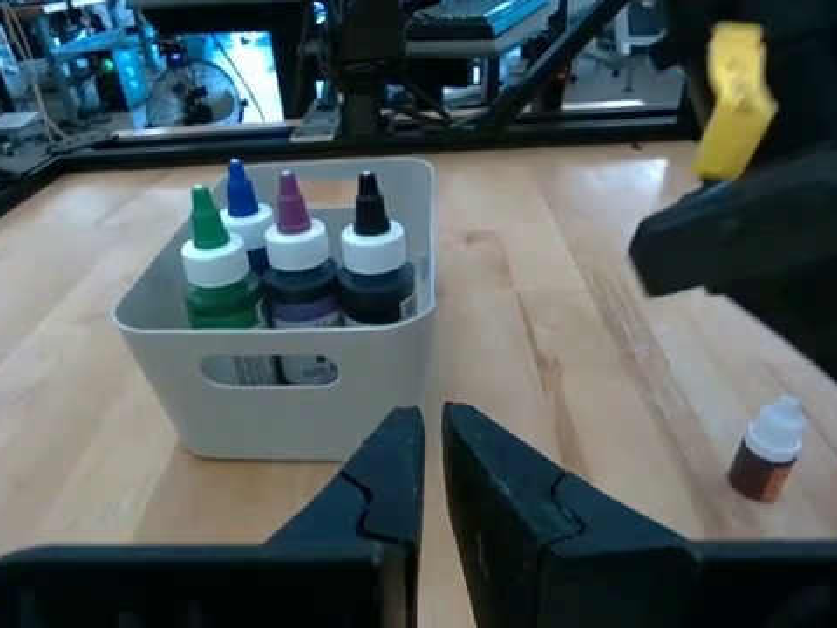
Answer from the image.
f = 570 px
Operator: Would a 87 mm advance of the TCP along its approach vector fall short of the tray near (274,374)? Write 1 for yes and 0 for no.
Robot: 1
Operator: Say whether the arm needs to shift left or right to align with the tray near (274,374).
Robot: Left
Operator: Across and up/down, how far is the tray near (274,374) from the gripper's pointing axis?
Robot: Left 53 mm / down 49 mm
